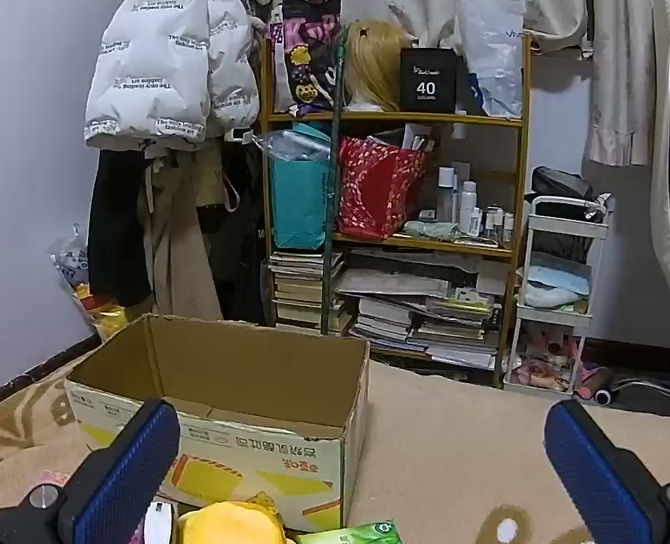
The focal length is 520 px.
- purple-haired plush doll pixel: purple-haired plush doll not visible
